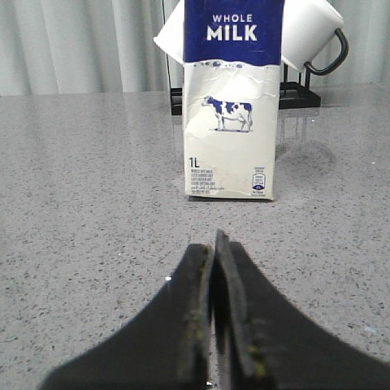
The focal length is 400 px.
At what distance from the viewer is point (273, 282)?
23.9 centimetres

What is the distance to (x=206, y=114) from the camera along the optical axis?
0.989ft

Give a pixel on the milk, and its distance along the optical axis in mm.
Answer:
(230, 105), 295 mm

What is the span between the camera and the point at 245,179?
31.9cm

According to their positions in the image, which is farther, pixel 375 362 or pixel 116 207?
pixel 116 207

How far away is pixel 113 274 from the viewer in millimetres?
255

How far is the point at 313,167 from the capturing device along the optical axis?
39.0 centimetres

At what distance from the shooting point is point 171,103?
1.994 feet

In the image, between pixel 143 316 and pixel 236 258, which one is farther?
pixel 236 258

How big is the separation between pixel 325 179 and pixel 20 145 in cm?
35.2

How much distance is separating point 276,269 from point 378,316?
6.2 cm

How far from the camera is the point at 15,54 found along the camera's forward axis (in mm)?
712

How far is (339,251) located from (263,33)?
0.513ft

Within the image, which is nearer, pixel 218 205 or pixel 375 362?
pixel 375 362

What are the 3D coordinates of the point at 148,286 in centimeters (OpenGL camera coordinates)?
(-2.7, -5.4, -24.3)

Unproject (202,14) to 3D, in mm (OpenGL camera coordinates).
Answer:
(5, 125, -274)

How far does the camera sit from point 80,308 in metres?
0.230

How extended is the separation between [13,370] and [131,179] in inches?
8.46
